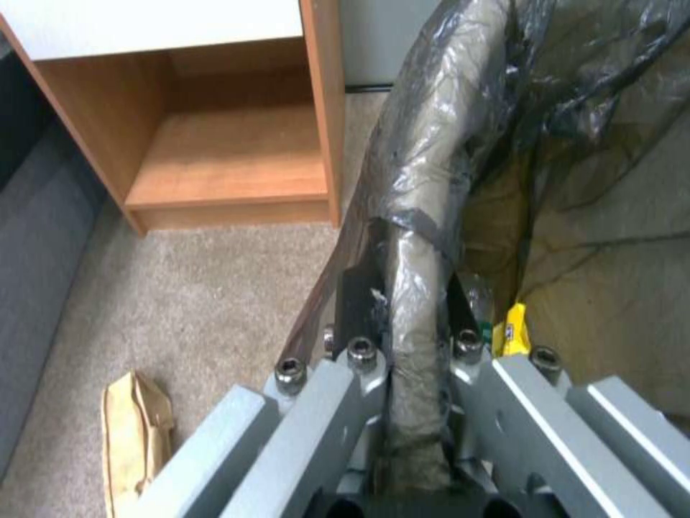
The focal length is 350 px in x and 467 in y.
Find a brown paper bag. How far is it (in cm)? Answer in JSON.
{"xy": [135, 409], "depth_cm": 47.1}
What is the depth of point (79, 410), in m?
0.53
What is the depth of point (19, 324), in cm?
51.8
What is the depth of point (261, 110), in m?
0.71
